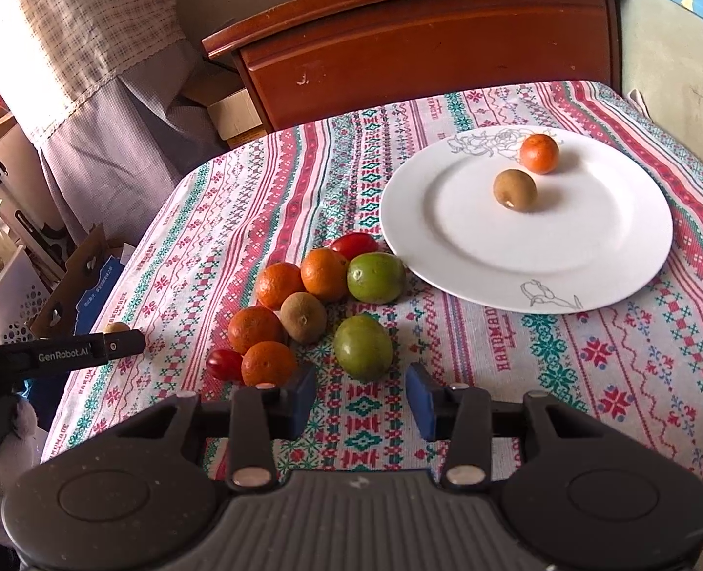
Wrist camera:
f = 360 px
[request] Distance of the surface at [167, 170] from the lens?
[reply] 527 millimeters
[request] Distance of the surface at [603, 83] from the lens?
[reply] 306 millimeters
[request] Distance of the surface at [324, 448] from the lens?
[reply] 158 millimeters
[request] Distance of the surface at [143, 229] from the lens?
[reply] 591 millimeters
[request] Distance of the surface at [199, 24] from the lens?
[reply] 630 millimeters
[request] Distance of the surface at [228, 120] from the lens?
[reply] 541 millimeters
